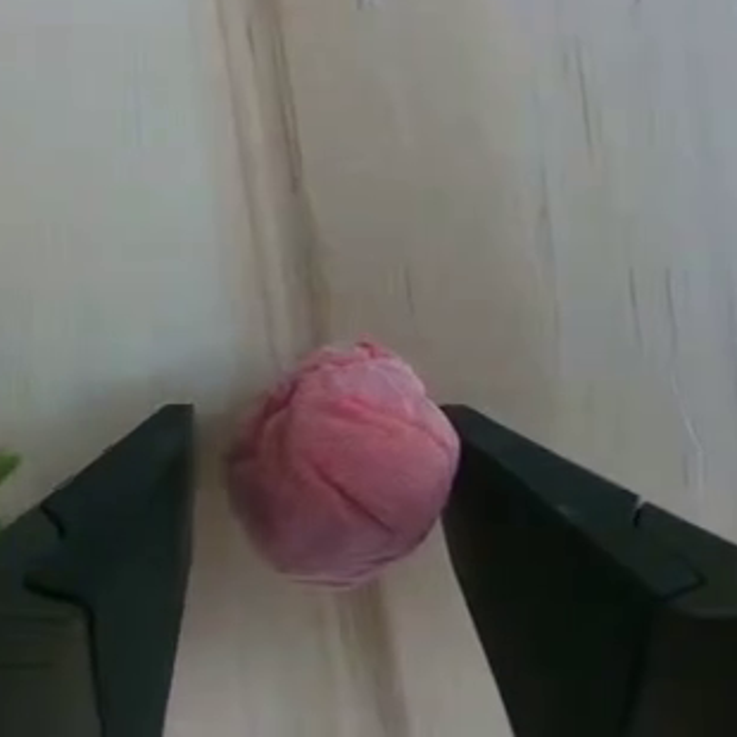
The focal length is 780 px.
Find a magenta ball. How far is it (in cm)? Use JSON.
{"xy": [345, 455], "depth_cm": 8.8}
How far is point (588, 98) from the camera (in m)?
0.11
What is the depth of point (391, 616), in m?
0.11
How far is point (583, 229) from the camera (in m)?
0.11
